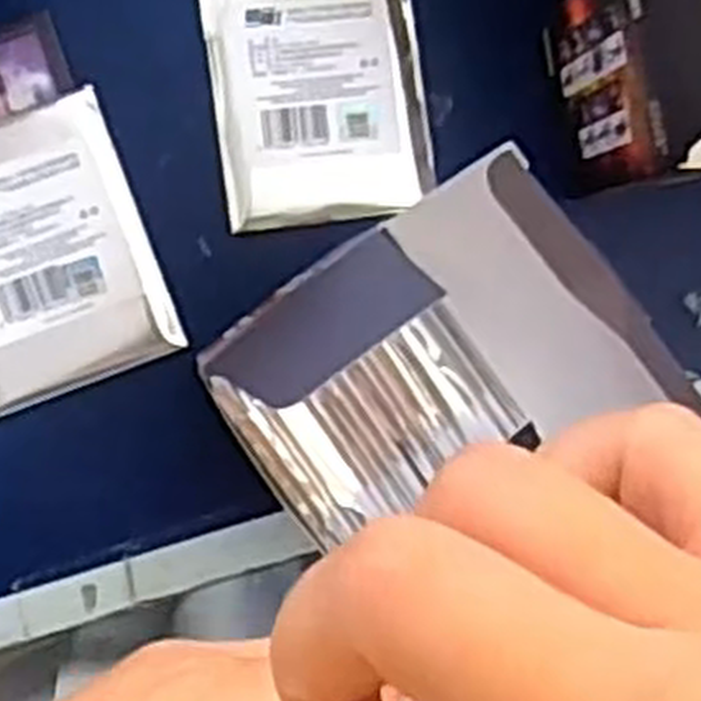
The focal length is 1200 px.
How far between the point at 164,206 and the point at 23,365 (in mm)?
81

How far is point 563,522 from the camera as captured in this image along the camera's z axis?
15.4 centimetres

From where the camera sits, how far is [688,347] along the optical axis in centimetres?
48.2

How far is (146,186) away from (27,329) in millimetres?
71

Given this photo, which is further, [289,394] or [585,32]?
[585,32]

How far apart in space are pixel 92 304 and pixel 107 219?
0.033 m

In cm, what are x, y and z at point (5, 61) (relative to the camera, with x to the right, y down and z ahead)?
(-13.0, -10.9, 44.0)

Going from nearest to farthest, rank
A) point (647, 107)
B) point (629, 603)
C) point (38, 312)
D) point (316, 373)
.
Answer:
point (629, 603) → point (316, 373) → point (647, 107) → point (38, 312)

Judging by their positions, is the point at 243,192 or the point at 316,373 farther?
the point at 243,192

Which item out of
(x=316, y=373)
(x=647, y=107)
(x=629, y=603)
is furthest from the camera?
(x=647, y=107)

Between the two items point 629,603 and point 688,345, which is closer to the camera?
point 629,603

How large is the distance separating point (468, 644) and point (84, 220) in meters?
0.338

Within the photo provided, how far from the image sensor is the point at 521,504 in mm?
155

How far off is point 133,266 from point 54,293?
31 millimetres

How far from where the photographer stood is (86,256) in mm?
446

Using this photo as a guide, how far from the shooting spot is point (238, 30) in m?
0.450

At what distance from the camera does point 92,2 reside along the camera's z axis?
0.443 m

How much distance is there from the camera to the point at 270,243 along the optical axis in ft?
1.501

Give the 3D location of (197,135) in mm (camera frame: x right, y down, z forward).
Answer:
(-58, -82, 451)

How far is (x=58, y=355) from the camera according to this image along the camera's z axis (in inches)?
17.63

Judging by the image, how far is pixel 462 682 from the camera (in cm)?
13.7

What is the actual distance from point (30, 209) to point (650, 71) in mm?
226

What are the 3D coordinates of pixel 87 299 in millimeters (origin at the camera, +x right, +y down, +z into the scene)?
(-99, -19, 447)
